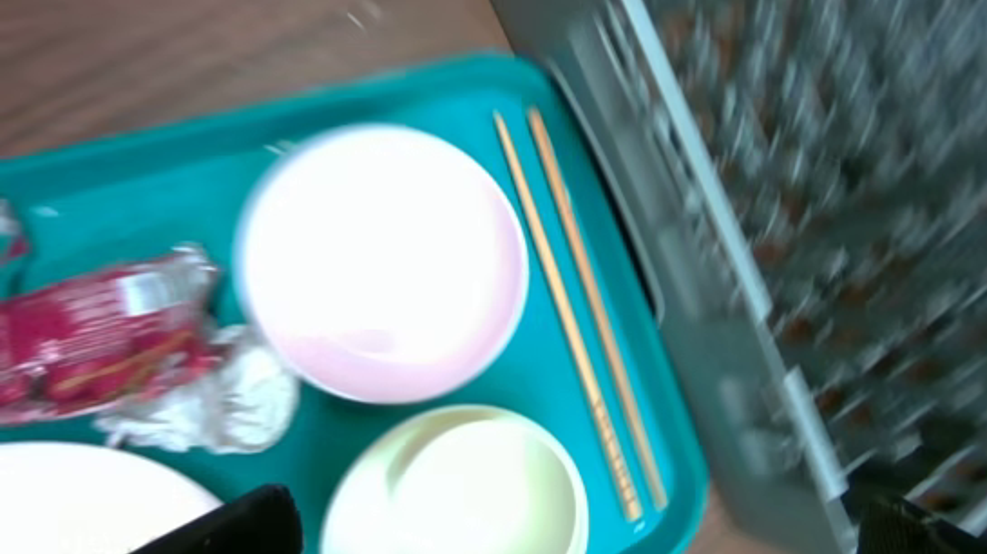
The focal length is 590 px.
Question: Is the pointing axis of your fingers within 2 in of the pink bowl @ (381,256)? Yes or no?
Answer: No

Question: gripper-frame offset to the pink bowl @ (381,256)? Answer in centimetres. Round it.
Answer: 9 to the left, 3 down and 19 forward

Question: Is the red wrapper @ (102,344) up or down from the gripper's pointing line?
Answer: down

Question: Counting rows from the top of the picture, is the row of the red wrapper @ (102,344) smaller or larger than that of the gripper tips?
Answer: Smaller

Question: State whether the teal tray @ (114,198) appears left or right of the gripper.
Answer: left

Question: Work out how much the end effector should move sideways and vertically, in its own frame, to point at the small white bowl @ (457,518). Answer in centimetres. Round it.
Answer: 6 to the left and 14 down

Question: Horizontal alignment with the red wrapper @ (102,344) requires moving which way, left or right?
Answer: left

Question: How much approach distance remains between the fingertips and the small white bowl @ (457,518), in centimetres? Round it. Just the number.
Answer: 13

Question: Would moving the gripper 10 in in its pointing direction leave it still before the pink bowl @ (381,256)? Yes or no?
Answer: No

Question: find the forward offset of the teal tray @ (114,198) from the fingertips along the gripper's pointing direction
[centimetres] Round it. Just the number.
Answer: 18

